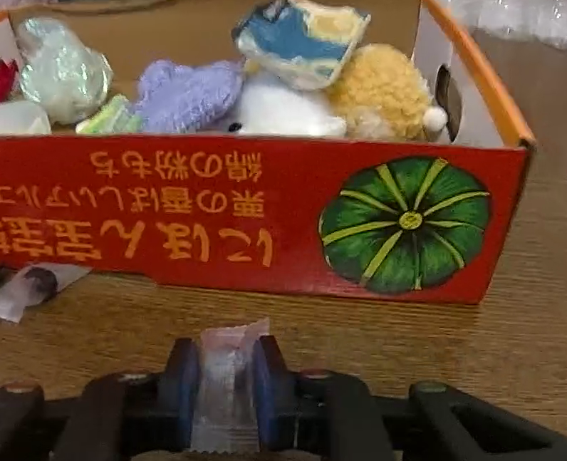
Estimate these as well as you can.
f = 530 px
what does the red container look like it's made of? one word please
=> cardboard
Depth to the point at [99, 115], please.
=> 25.0 cm.
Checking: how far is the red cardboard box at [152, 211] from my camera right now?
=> 18.6 cm.
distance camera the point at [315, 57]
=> 23.1 cm.
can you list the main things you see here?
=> red box, soft toys, small wrapped items, black gripper
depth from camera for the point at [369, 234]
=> 18.3 cm.
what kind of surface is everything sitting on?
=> a brown wooden tabletop
